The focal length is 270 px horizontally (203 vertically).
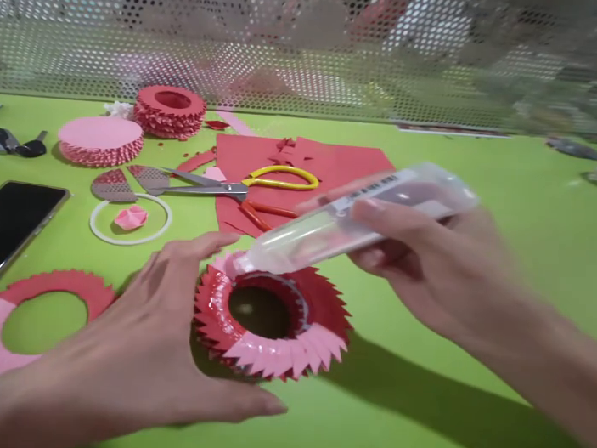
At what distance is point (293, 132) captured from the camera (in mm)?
505

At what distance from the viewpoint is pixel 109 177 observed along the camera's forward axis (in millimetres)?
311

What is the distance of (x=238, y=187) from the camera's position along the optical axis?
0.345 m

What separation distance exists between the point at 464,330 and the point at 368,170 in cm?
34.0

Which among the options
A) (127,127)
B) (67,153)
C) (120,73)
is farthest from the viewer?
(120,73)

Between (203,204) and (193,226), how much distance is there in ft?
0.142

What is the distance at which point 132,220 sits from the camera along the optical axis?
0.803 ft

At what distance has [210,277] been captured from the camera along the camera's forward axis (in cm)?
19.8

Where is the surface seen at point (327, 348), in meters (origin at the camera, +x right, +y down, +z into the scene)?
(0.014, 0.104, 0.199)

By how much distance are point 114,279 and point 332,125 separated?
21.11 inches

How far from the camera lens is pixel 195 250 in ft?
0.519

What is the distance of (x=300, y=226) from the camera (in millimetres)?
195

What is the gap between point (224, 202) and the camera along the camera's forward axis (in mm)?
326

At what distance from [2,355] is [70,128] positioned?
1.062 ft

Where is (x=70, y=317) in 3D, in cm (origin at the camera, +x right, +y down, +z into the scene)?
(-17.6, 10.3, 17.8)

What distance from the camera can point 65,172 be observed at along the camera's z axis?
0.262 metres

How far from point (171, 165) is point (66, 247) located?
196 mm

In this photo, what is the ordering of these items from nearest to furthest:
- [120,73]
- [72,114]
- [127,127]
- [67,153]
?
[67,153] → [127,127] → [72,114] → [120,73]

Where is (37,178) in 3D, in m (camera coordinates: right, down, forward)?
(-0.309, -0.070, 0.240)

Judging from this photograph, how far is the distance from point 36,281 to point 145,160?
0.779 feet

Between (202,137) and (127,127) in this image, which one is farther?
(202,137)

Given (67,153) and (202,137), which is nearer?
(67,153)
